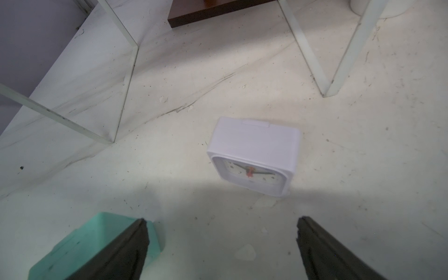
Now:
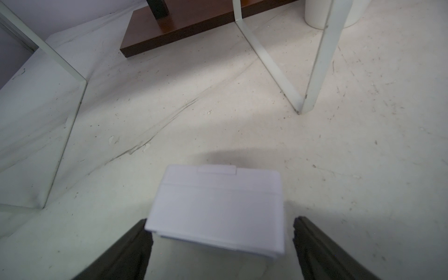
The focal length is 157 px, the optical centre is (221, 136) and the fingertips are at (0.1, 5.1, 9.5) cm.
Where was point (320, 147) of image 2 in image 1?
[336, 126]
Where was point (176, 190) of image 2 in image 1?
[227, 132]
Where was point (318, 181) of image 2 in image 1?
[328, 151]
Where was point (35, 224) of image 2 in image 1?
[109, 152]
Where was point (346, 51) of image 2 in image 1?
[384, 42]
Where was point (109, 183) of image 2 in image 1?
[161, 131]
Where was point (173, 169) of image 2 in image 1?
[224, 119]
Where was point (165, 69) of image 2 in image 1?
[207, 43]
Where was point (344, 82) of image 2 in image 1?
[373, 73]
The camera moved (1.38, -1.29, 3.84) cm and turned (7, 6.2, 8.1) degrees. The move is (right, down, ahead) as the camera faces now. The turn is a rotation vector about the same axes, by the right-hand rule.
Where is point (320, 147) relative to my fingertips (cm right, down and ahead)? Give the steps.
Same point in image 1: (336, 126)
Lens distortion: small, but non-square pixels can throw off triangulation
Estimated depth: about 13.2 cm
Right of the camera = (x - centre x) * depth / focal length = (320 - 221) * 13.2 / 157 = 8.3 cm
Down from the camera = (y - centre y) * depth / focal length = (147 - 136) * 13.2 / 157 = 0.9 cm
Offset = (right, down, depth) - fingertips = (8.3, 0.9, 13.2) - (0.1, 5.1, 9.5) = (8.2, -4.2, 3.7) cm
Would the fingertips close on that exact spot? no
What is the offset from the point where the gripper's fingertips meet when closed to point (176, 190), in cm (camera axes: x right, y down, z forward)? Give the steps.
Same point in image 1: (227, 132)
Lens distortion: small
Without the rotation = (227, 132) rotated by (-7, -6.2, -8.1) degrees = (211, 152)
Shift in y = 152 - 190 = -38 px
Pixels from centre = 152 - 136 = 16 px
Depth = (focal length * move down - pixels from centre * move ahead) / shift = (157 * (-1.29) - 16 * 3.84) / (-38) = (-202.53 - 61.44) / (-38) = -263.97 / (-38) = 6.9 cm
Right of the camera: about -2.0 cm
Down from the camera: about 2.2 cm
Offset = (right, down, depth) - fingertips = (-2.0, 2.2, 6.9) - (0.1, 5.1, 9.5) = (-2.1, -2.9, -2.6) cm
Would the fingertips close on that exact spot? no
